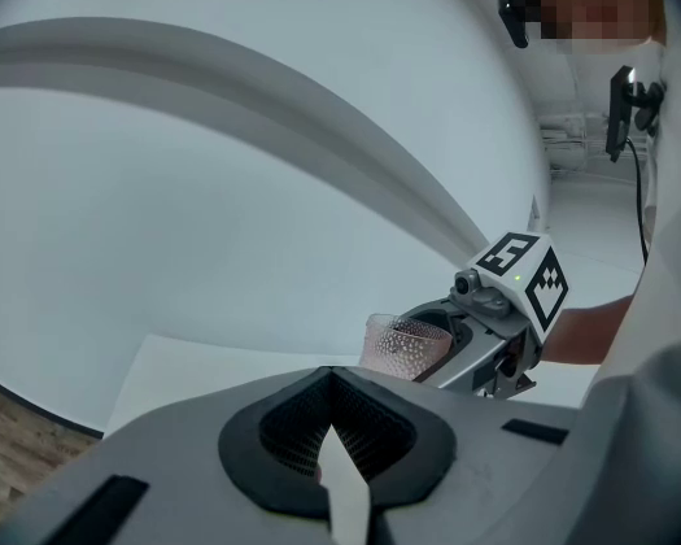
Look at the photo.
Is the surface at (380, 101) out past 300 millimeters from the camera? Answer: Yep
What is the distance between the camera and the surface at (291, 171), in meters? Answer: It's 0.516 meters away.
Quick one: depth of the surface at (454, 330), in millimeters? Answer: About 171 millimeters from the camera.
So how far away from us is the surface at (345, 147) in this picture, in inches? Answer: 22.4 inches.
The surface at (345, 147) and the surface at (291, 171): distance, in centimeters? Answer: My estimate is 20.3 centimeters.
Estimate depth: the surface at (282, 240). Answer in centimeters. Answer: 56.0 centimeters from the camera.
